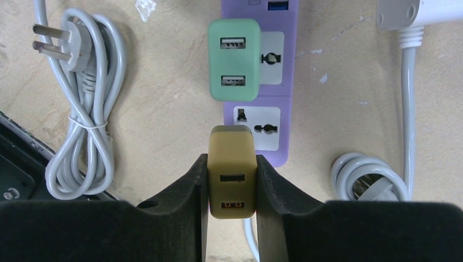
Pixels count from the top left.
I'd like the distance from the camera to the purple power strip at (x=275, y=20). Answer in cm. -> 15 centimetres.
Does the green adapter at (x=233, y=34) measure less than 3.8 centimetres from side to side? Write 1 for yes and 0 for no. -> 1
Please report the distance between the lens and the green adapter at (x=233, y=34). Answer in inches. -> Depth: 4 inches.
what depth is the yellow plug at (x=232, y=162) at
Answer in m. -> Its depth is about 0.12 metres.
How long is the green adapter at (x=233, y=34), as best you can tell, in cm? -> It measures roughly 4 centimetres.
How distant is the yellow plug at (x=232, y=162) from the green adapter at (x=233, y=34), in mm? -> That's roughly 61 millimetres.
